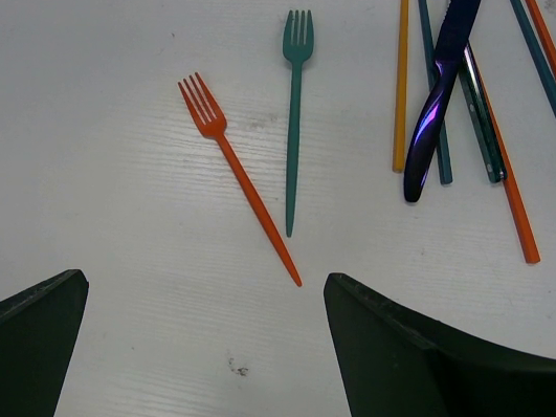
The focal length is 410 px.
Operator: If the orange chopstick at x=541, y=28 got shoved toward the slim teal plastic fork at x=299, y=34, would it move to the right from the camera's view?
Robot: No.
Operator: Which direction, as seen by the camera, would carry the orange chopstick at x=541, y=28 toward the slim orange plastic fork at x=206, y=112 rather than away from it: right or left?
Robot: Left.
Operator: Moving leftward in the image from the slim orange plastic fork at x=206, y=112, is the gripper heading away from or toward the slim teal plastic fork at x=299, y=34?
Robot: Away from.
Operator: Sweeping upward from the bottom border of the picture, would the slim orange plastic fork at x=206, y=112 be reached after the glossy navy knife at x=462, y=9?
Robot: No.
